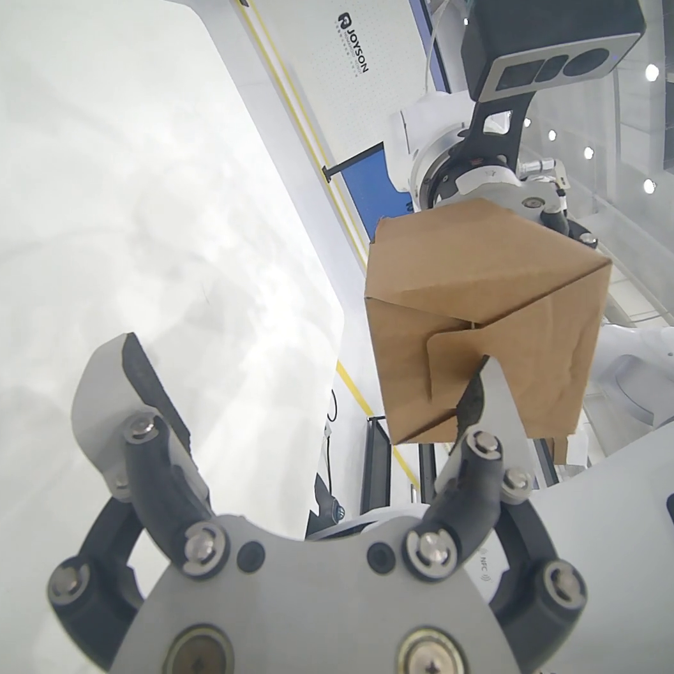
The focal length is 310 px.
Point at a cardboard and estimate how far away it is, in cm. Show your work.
Position in the image: (463, 281)
Endpoints: (369, 324), (602, 314)
Span in the image = √((602 - 369)² + (324 - 314)²) = 233 px
Physical span ≈ 8.3 cm
Depth = focal length · physical span / span in the image = 310 · 8.3 / 233 = 11.0 cm
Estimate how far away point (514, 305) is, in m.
0.106
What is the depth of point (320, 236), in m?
2.415
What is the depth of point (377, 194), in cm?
283.6
